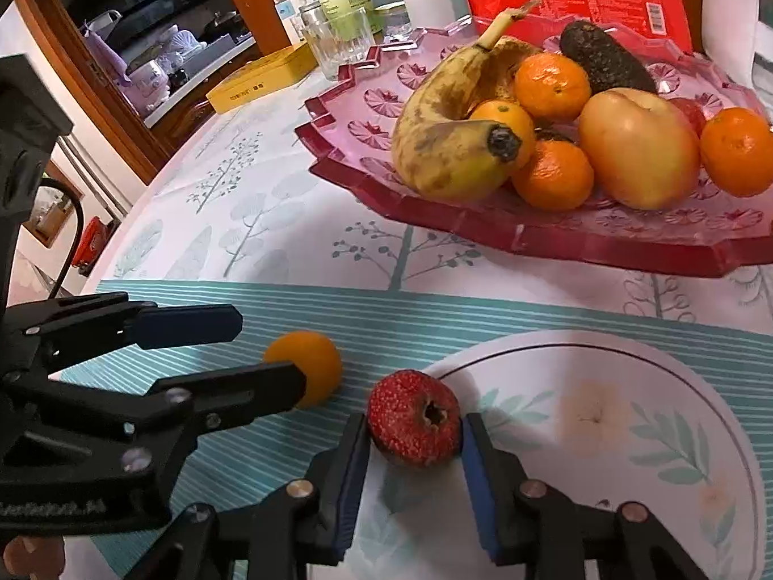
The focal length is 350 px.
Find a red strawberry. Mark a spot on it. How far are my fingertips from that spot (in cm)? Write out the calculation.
Where the fingertips would meet: pixel (417, 427), depth ≈ 12.9 cm
Red strawberry: pixel (416, 418), depth ≈ 11.0 cm
Ahead = object depth - fingertip depth = 11.0 - 12.9 = -1.9 cm
Right of the fingertips ≈ 0.0 cm
Down from the fingertips ≈ -0.8 cm
Total distance = √(ahead² + right² + down²) = √((-1.9)² + 0.0² + (-0.8)²) = 2.1 cm
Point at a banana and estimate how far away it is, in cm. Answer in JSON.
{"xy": [446, 134], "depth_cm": 9.0}
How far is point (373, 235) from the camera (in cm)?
18.8
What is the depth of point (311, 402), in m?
0.13
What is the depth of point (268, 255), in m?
0.20
